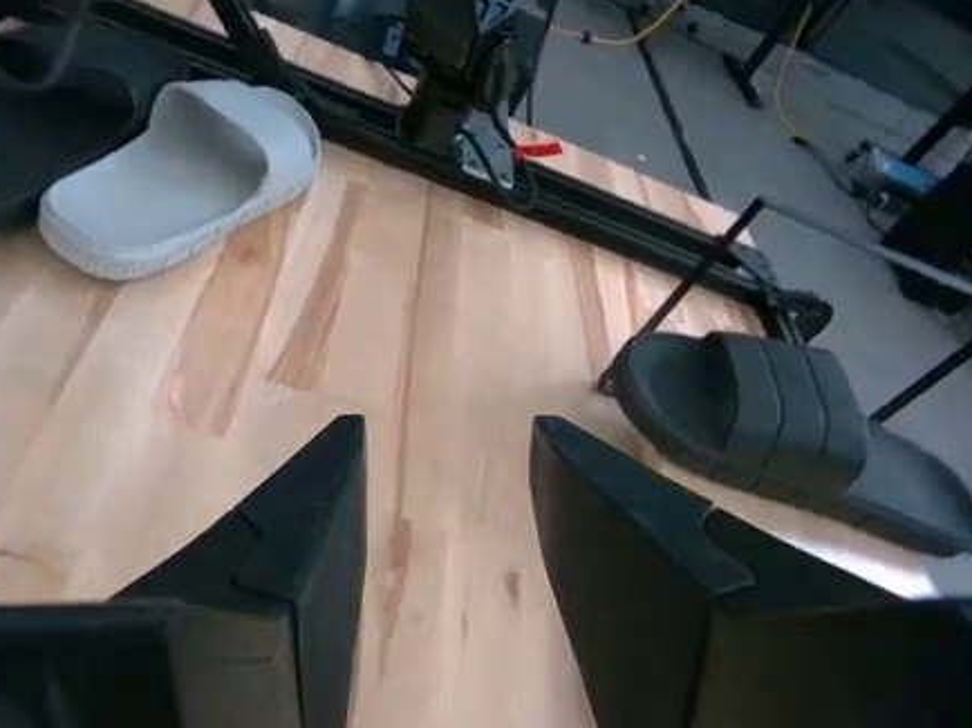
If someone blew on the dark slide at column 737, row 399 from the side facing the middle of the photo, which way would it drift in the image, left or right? right
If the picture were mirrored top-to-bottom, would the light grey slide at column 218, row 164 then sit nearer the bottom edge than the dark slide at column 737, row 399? yes
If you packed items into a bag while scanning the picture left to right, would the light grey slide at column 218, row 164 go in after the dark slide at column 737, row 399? no
